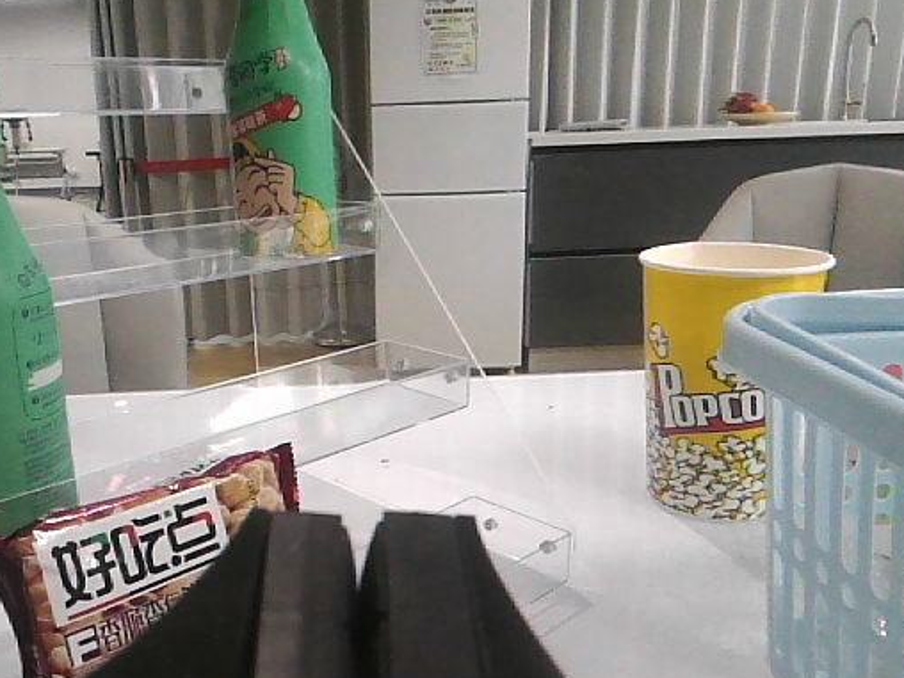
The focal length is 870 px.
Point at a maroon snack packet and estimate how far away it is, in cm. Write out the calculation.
Pixel: (95, 572)
Edge pixels: (12, 622), (298, 500)
Size in pixels = √((298 - 12)² + (622 - 500)²) = 311 px
True size ≈ 13.5 cm
Depth = focal length × true size / size in pixels = 870 × 13.5 / 311 = 37.8 cm
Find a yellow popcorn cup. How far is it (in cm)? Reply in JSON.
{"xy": [703, 411], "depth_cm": 58.2}
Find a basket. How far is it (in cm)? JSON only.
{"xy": [842, 358], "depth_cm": 31.1}
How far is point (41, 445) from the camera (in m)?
0.37
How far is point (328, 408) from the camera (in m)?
0.48
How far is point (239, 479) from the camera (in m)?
0.40
